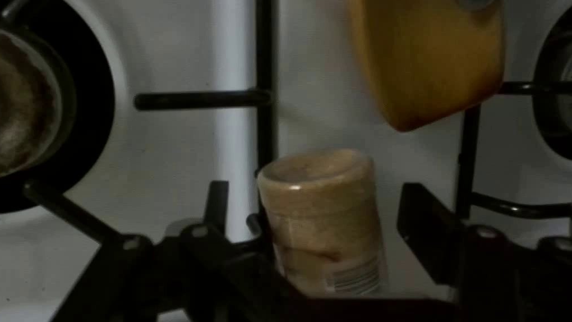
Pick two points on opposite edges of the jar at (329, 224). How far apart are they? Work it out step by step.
Physical span ≈ 4.0 cm
Opposite edges: (271, 231), (379, 218)
Apparent span = √((379 − 271)² + (231 − 218)²) = 109 px
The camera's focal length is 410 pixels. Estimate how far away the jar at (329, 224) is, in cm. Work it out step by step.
Depth = focal length × physical span / apparent span = 410 × 4.0 / 109 = 15.0 cm
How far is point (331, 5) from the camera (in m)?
0.173
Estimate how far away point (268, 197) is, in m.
0.151
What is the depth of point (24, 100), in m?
0.159
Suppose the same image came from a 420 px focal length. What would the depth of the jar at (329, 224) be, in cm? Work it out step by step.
Depth = focal length × physical span / apparent span = 420 × 4.0 / 109 = 15.4 cm
